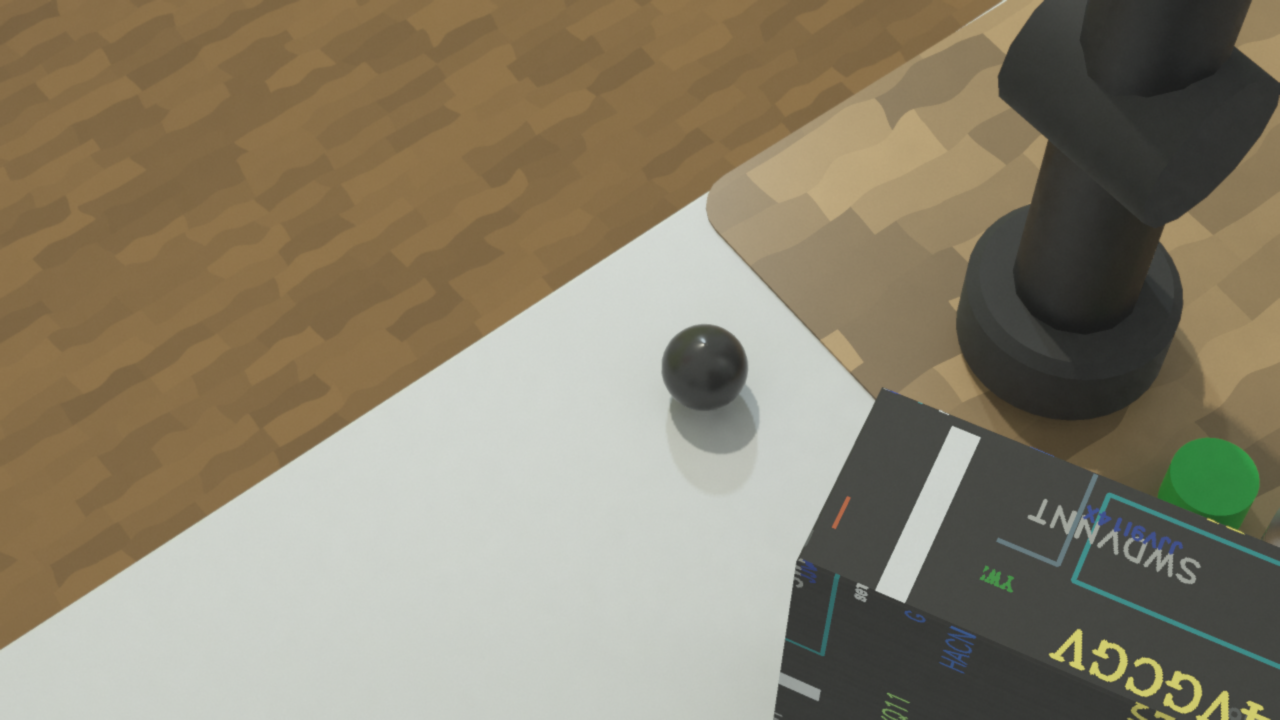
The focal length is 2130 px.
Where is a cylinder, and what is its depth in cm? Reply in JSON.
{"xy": [1212, 481], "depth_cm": 70.0}
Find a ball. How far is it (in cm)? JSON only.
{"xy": [704, 367], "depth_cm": 71.5}
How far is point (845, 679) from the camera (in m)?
0.57
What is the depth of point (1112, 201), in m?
0.65
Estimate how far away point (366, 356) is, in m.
1.61
